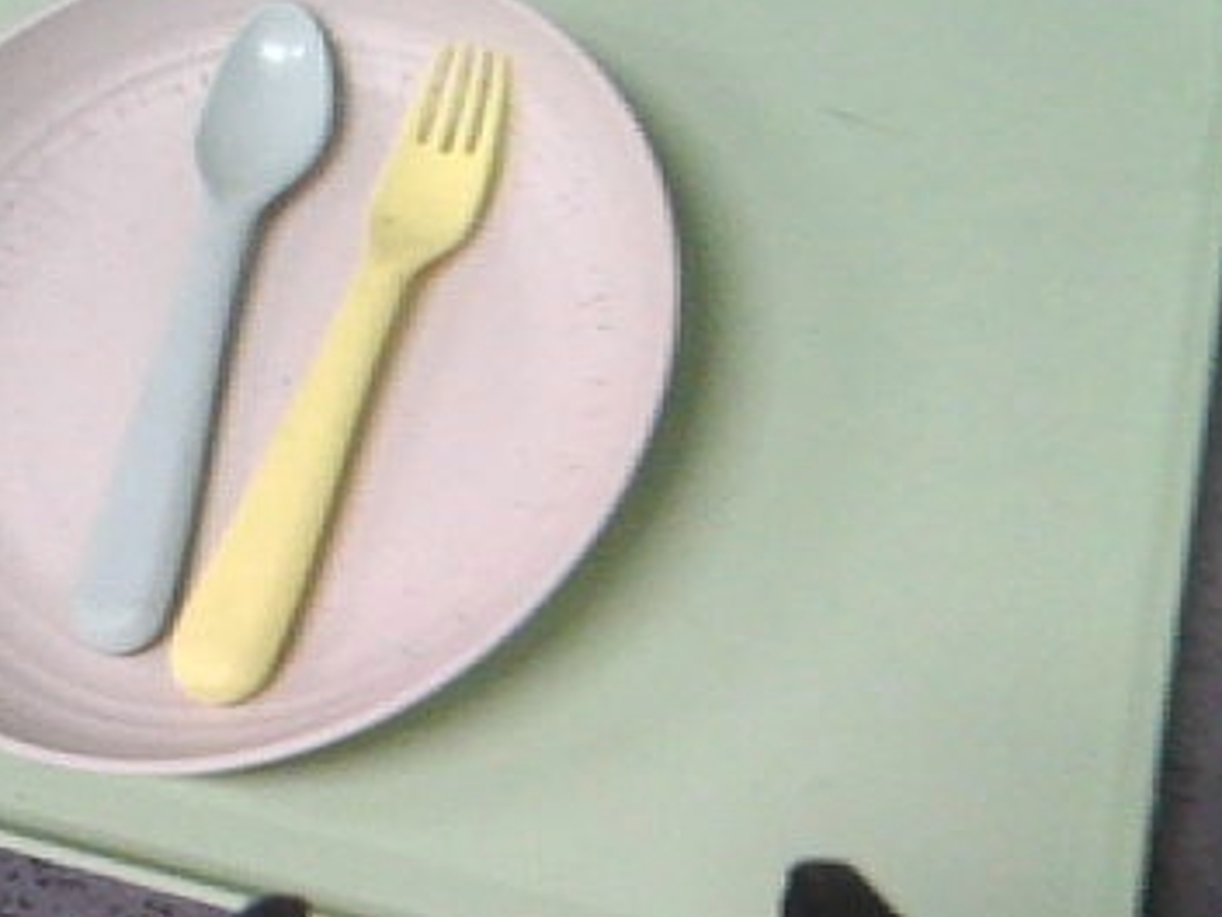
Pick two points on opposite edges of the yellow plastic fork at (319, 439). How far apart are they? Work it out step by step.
Actual span: about 16.6 cm
Edges: (200, 700), (497, 53)
Span in pixels = sqrt((497 - 200)^2 + (700 - 53)^2) = 712 px
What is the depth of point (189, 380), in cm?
38.6
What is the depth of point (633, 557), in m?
0.356
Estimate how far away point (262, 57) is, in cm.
41.7
